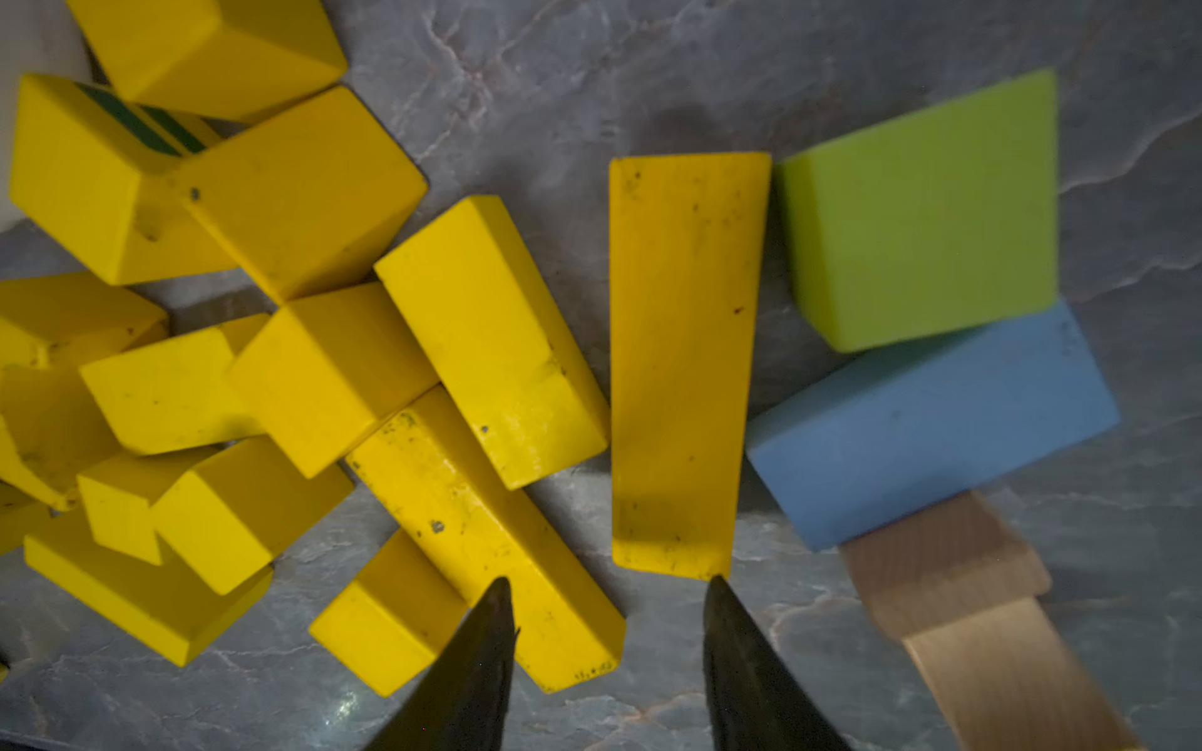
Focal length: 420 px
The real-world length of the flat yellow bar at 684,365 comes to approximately 89 millimeters.
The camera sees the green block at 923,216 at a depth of 60 millimeters.
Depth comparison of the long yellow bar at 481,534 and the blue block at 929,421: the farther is the long yellow bar.
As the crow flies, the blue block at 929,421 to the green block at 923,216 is 42 millimeters.
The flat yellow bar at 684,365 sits 89 millimeters from the camera.
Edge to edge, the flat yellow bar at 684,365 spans 29 millimeters.
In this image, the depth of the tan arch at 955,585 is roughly 77 millimeters.
